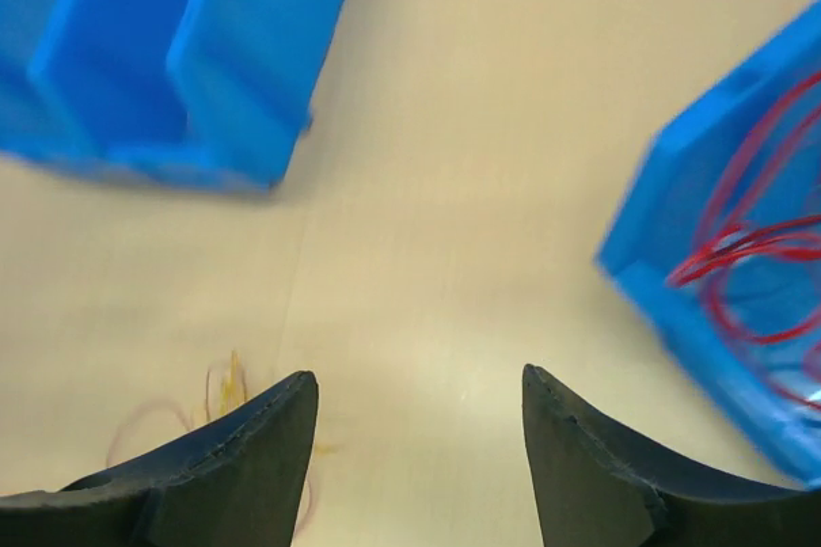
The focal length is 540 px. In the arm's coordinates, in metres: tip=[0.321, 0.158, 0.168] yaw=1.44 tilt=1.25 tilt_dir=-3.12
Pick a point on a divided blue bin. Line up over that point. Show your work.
Divided blue bin: pixel (179, 83)
Where the gripper would land: (545, 434)
Error right in the image ≈ -0.160 m
Error up in the image ≈ 0.187 m
Image right, in the arm's axes = (cos(yaw), sin(yaw)) = (cos(1.44), sin(1.44)) = (0.130, 0.991)
Image up, in the arm's axes = (-sin(yaw), cos(yaw)) = (-0.991, 0.130)
Move = error right × image right + error up × image up = -0.160 × (0.130, 0.991) + 0.187 × (-0.991, 0.130) = (-0.206, -0.134) m
Goal = tip + move = (0.321, 0.158) + (-0.206, -0.134) = (0.115, 0.024) m
Distance to move = √((-0.206)² + (-0.134)²) = 0.246 m
Lined up before moving (within 0.02 m)? 0.246 ≥ 0.02, so no
